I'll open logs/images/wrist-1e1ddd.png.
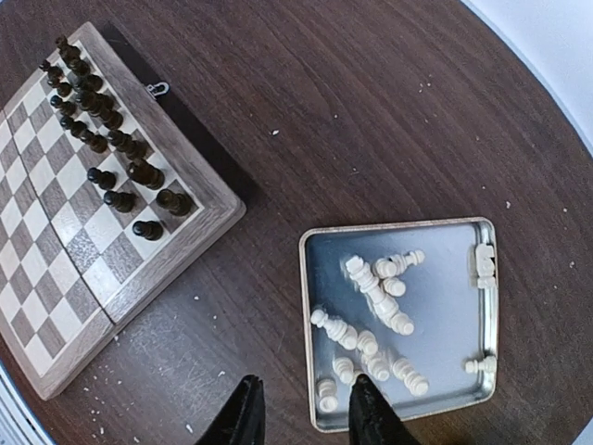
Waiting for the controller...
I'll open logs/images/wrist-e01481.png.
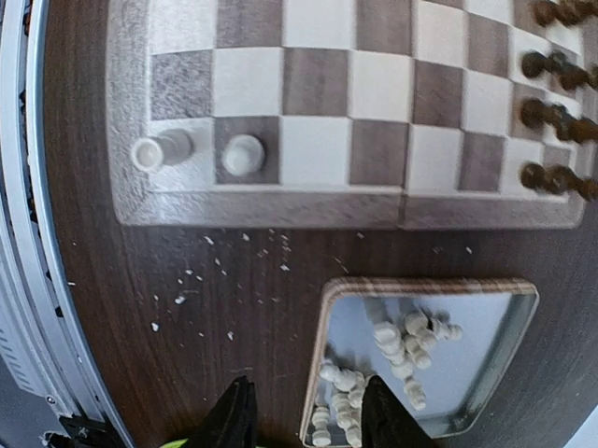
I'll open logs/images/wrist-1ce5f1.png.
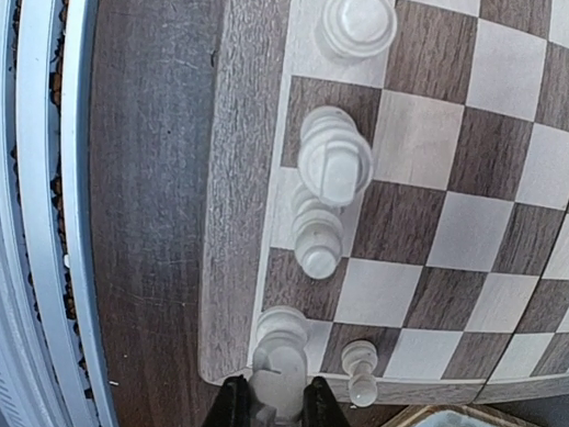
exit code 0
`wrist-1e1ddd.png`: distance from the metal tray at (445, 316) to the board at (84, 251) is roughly 308 mm
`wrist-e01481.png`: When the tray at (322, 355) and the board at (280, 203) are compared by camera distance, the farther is the tray.
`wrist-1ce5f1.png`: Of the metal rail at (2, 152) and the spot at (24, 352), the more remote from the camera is the spot at (24, 352).
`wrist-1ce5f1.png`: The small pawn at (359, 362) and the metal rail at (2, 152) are 199 mm apart.
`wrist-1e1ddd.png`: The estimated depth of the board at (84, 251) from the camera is 217 mm.
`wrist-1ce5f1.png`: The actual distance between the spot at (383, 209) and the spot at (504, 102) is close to 58 mm.
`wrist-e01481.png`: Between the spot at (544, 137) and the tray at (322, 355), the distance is 190 mm.
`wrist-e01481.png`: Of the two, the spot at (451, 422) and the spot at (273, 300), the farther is the spot at (451, 422).
